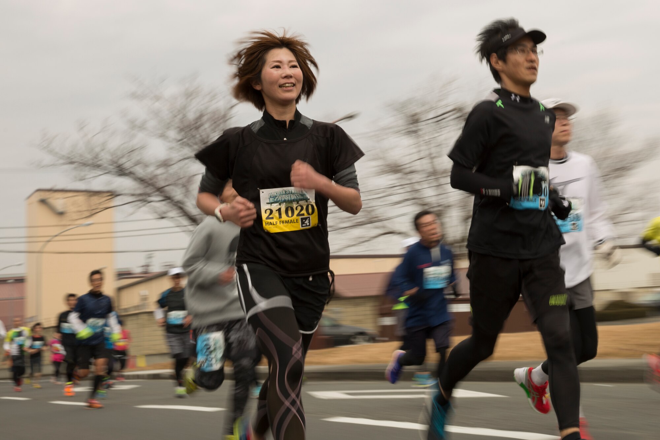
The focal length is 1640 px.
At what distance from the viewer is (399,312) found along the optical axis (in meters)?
16.1

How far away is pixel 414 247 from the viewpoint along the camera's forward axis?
15931 mm

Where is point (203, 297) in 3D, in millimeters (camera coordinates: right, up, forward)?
(-933, -571, 12153)

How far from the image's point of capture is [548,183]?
25.7ft

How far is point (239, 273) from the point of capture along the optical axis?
7.40m

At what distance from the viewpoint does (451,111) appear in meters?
49.3

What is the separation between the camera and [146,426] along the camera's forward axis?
13726 millimetres

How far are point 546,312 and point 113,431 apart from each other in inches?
265

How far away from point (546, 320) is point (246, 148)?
1583 mm

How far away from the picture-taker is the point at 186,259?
482 inches

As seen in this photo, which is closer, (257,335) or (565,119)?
(257,335)

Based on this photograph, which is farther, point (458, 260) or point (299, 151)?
point (458, 260)

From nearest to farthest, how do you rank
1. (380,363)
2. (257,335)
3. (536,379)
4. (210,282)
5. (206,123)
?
(257,335) < (536,379) < (210,282) < (380,363) < (206,123)

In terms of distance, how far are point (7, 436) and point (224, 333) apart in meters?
2.78

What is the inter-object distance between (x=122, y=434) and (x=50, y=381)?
34785 millimetres

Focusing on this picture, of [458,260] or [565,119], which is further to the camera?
[458,260]

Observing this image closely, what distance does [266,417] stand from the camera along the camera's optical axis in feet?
25.9

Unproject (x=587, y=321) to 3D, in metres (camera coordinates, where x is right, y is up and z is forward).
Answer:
(1.52, -0.60, 9.70)

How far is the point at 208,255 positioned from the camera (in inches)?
485

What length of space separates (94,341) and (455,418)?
32.9 feet

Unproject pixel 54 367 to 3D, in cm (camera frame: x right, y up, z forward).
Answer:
(-836, -446, 4984)

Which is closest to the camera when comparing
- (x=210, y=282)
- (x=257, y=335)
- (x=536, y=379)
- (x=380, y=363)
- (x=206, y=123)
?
(x=257, y=335)

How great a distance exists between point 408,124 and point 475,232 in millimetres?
42267
